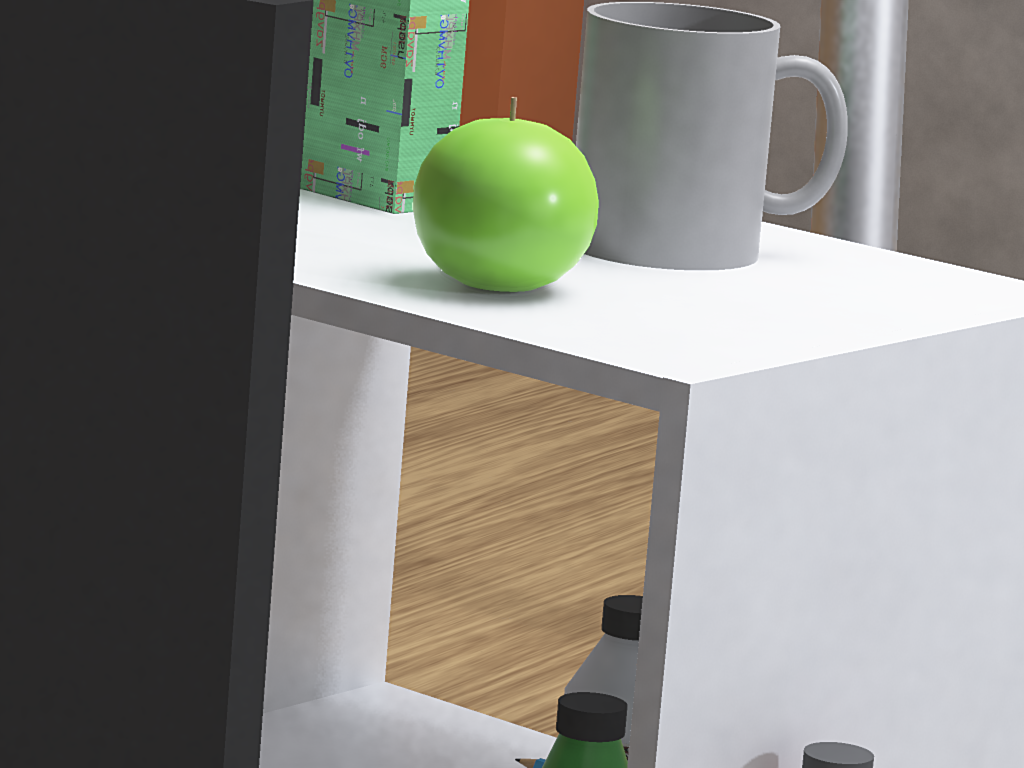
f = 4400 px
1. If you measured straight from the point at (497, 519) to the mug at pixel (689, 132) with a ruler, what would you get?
2.6 feet.
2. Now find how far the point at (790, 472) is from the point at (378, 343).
1.6 feet.
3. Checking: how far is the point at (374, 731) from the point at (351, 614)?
0.3 feet.
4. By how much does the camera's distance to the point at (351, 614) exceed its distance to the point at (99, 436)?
3.1 feet.
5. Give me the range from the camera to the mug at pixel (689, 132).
6.6 feet.
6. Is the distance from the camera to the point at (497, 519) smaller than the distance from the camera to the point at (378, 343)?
No.
